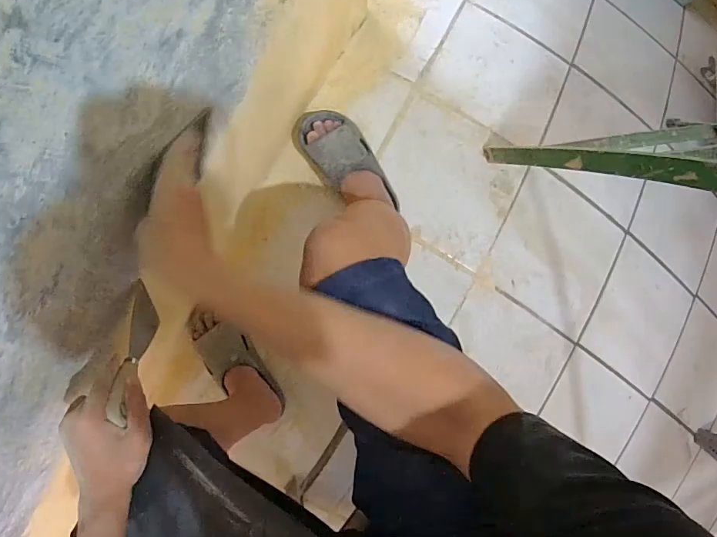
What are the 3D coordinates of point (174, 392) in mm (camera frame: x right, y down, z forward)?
(-374, 252, 894)

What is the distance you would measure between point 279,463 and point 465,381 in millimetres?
742

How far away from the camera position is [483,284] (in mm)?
1001

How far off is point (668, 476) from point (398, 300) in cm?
114.2

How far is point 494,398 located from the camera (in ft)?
1.14

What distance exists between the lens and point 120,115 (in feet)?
1.06

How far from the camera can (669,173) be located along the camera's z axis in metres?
0.51

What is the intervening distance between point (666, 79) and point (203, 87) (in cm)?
124.9

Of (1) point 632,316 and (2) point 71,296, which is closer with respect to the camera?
(2) point 71,296

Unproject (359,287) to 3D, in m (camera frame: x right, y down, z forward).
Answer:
(0.001, 0.017, 0.432)

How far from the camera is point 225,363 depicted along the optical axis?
867 mm

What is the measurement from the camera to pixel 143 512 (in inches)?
15.55

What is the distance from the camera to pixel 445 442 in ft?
1.16

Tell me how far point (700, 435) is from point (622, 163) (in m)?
0.98

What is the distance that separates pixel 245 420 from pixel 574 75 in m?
1.09

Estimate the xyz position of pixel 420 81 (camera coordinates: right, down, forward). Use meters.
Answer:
(0.151, -0.418, 1.004)

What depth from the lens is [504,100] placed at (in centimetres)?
101.3

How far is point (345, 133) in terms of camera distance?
874 millimetres

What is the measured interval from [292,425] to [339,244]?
637mm
